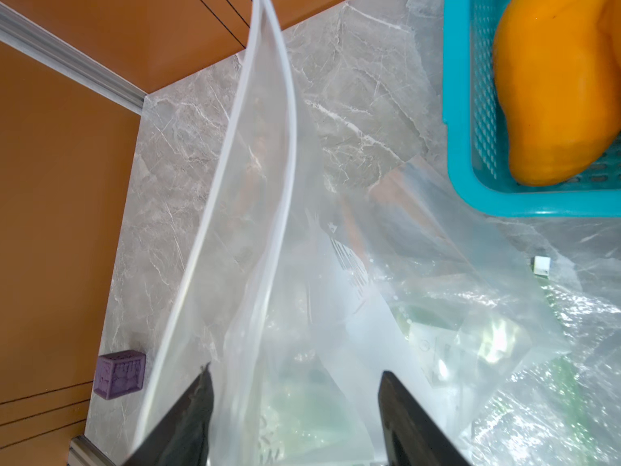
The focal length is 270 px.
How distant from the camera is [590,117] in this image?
7.72 inches

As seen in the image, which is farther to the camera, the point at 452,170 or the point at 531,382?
the point at 531,382

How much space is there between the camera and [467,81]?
0.618 ft

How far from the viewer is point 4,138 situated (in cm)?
45.8

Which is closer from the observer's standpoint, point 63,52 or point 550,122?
point 550,122

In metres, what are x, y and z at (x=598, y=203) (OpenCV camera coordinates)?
(0.146, -0.014, 0.147)

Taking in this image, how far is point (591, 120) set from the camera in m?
0.197

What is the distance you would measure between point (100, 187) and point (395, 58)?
2.086ft

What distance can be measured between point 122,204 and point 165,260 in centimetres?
25.2

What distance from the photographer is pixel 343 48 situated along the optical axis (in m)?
0.372

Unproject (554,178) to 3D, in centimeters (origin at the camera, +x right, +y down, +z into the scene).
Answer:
(18.5, -3.9, 21.8)

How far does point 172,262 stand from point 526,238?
495mm

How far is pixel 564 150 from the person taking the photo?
0.206 m

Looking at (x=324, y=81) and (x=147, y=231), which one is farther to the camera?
(x=147, y=231)

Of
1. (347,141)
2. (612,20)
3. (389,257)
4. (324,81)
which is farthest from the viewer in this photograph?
(324,81)

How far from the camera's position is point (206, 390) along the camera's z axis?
0.082 meters

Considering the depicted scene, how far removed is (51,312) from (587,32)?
821 mm

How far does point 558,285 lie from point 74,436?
0.852 m

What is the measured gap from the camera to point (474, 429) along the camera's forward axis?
0.240 metres

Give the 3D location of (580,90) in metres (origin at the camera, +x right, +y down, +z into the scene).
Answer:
(0.184, -0.091, 0.196)

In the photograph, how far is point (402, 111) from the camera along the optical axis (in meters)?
0.317

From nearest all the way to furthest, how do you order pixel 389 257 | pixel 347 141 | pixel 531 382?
pixel 531 382 < pixel 389 257 < pixel 347 141

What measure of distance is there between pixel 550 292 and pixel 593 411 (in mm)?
80
